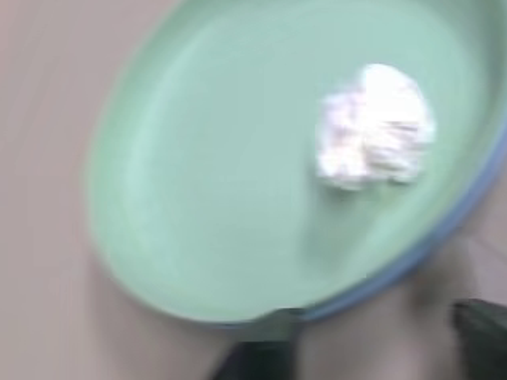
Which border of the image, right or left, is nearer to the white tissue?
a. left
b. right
b.
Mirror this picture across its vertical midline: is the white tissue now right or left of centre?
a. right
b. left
b.
